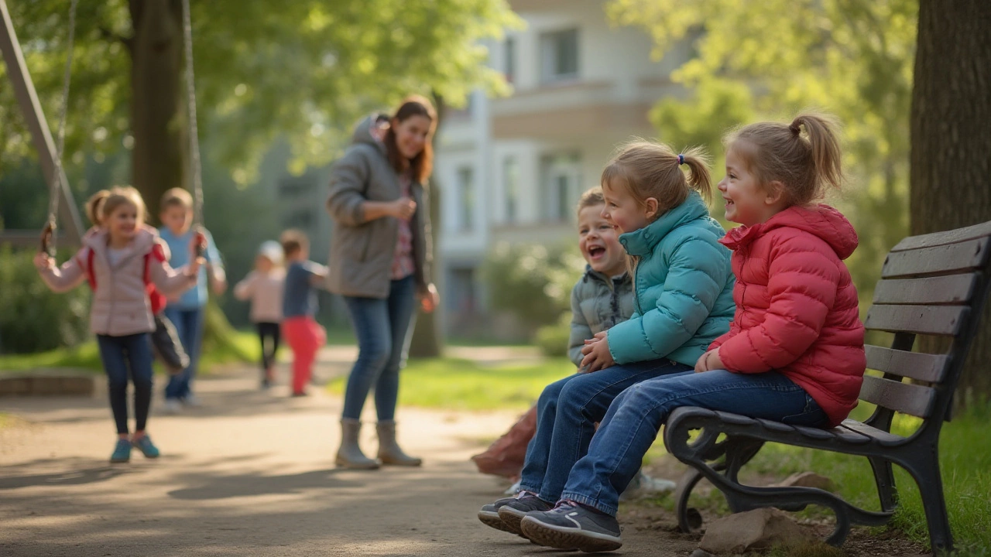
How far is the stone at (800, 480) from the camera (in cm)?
540.2
